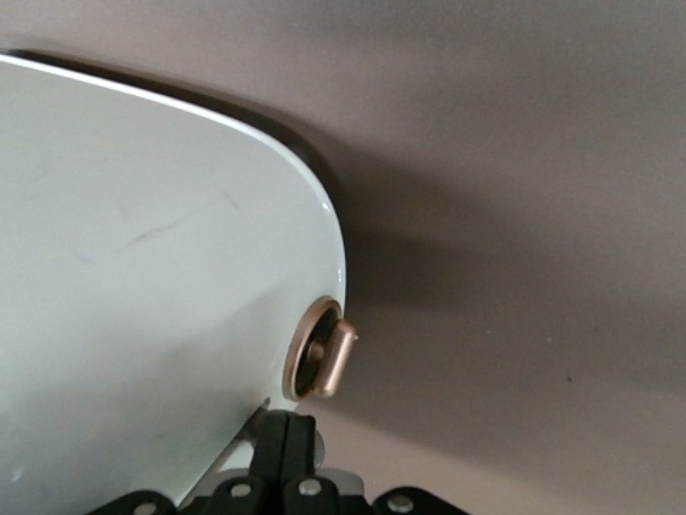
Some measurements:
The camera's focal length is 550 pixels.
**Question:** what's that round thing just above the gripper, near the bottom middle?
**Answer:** a copper-coloured knob

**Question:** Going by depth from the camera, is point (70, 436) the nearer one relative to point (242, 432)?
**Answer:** Yes.

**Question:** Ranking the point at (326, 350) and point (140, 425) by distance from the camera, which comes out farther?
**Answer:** The point at (326, 350).

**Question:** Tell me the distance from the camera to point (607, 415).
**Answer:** 21cm.

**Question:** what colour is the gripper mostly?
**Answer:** mostly black

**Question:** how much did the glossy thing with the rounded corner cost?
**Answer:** can't tell its price from a photo.

